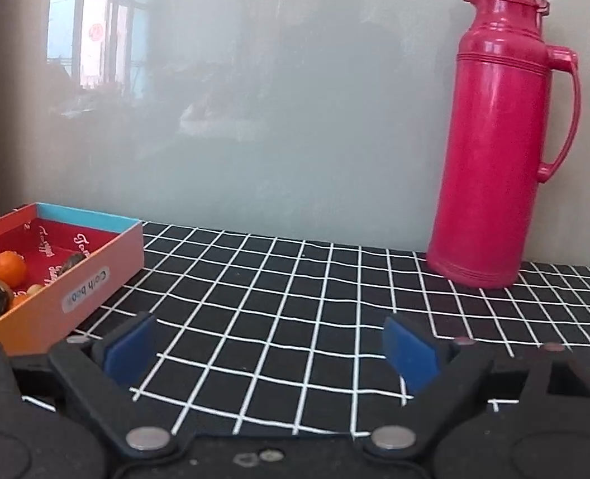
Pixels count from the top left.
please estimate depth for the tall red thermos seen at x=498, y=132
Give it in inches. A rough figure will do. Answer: approximately 17 in
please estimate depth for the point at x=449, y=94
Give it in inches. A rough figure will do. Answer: approximately 21 in
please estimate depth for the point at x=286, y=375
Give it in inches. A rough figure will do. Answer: approximately 13 in
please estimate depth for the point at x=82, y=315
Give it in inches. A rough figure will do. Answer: approximately 14 in
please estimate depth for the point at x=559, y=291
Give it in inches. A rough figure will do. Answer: approximately 19 in
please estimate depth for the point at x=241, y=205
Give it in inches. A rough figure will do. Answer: approximately 25 in
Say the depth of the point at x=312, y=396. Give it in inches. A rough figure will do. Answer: approximately 12 in
